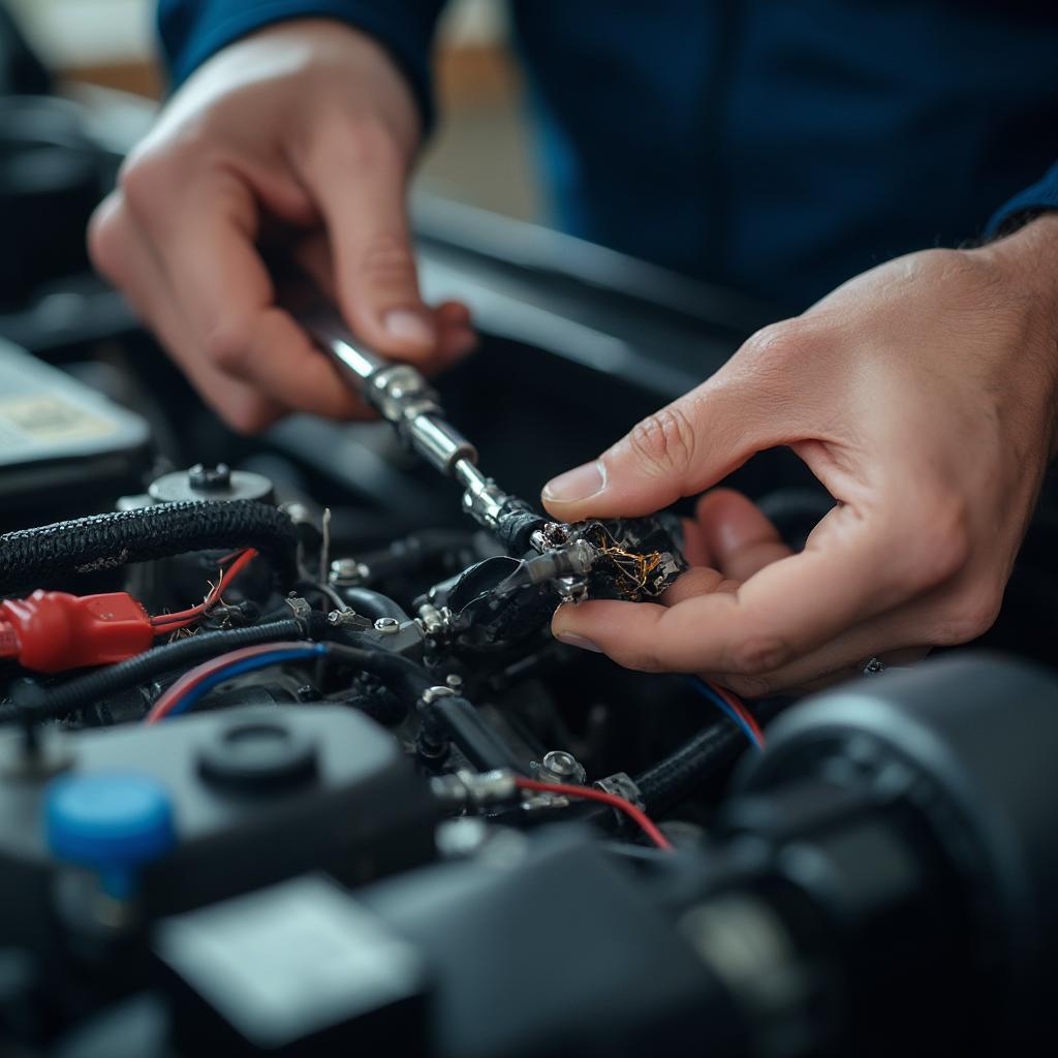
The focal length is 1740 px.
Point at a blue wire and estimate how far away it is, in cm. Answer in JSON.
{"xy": [239, 671], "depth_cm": 45.1}
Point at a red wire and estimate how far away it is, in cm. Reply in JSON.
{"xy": [210, 670], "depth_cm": 44.3}
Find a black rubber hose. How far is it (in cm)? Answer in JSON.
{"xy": [688, 767], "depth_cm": 48.9}
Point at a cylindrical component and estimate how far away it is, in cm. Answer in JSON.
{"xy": [211, 485], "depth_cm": 54.5}
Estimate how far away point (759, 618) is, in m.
0.473
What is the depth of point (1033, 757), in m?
0.366
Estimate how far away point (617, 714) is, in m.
0.576
